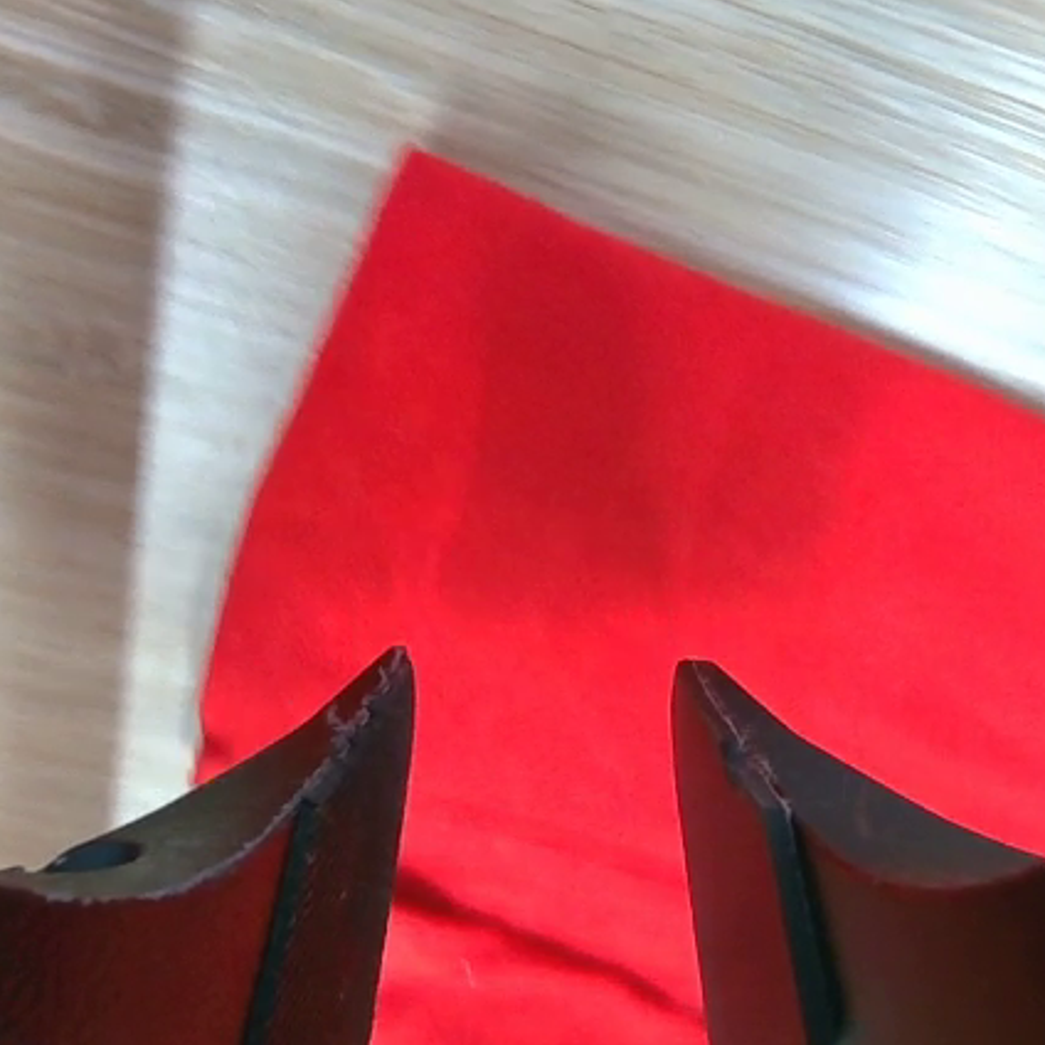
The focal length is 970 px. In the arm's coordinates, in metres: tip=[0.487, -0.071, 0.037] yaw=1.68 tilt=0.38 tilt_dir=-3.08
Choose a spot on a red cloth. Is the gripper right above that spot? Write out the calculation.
Red cloth: at (573, 467)
Going straight down, the gripper lands at: (548, 629)
Gap right in the image ≈ 0.004 m
Gap up in the image ≈ 0.029 m
Image right, in the arm's axes = (cos(yaw), sin(yaw)) = (cos(1.68), sin(1.68)) = (-0.109, 0.994)
Image up, in the arm's axes = (-sin(yaw), cos(yaw)) = (-0.994, -0.109)
Move = gap right × image right + gap up × image up = 0.004 × (-0.109, 0.994) + 0.029 × (-0.994, -0.109) = (-0.029, 0.001) m
Goal = tip + move = (0.487, -0.071) + (-0.029, 0.001) = (0.458, -0.070) m
Length of the move = √((-0.029)² + 0.001²) = 0.029 m
Lined up (within 0.02 m)? 0.029 ≥ 0.02, so no
